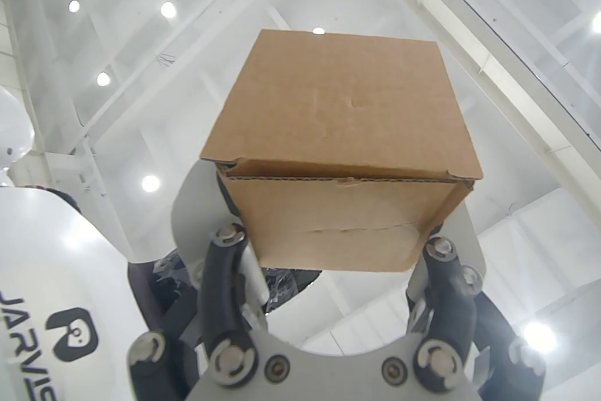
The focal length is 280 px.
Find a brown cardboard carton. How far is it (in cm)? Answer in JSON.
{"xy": [340, 144], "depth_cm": 8.4}
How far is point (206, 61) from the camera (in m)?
5.50
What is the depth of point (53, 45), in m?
5.52
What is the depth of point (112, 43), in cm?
540.4
